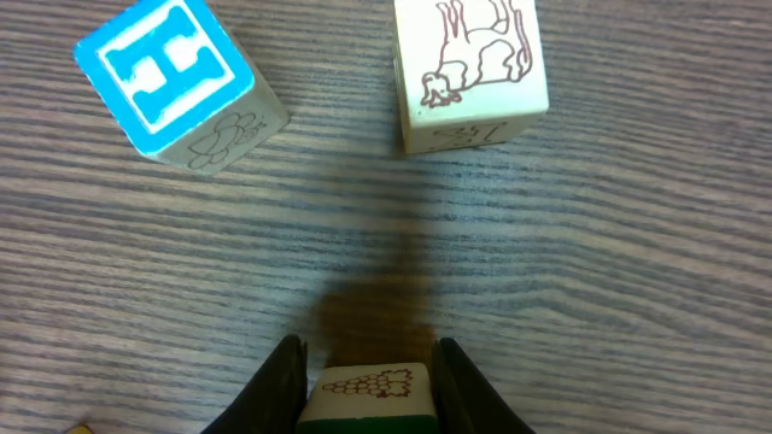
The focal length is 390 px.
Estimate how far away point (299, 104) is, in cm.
11.3
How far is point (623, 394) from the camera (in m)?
0.11
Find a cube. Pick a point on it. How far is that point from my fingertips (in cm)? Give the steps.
Where the fingertips would meet: pixel (381, 359), depth ≈ 9.5 cm
Cube: pixel (177, 82), depth ≈ 8.2 cm
Ahead = object depth − fingertip depth = 8.2 − 9.5 = -1.3 cm
Right of the fingertips ≈ -4.3 cm
Down from the fingertips ≈ -6.3 cm
Distance = √(ahead² + right² + down²) = √((-1.3)² + (-4.3)² + (-6.3)²) = 7.7 cm
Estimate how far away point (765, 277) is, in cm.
10.9
